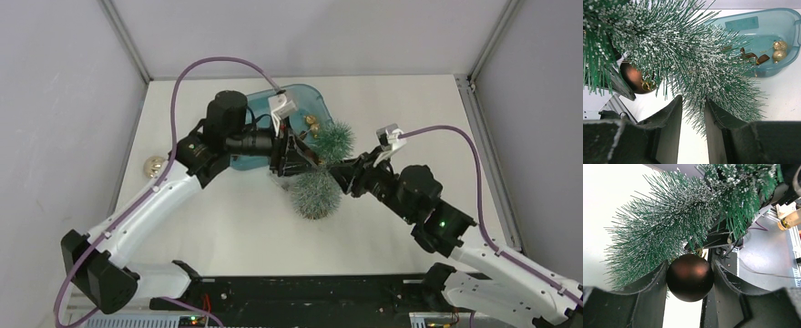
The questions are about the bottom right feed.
**To grasp the bauble at pixel 690,277, what opening width is needed?**
Roughly 1.8 in.

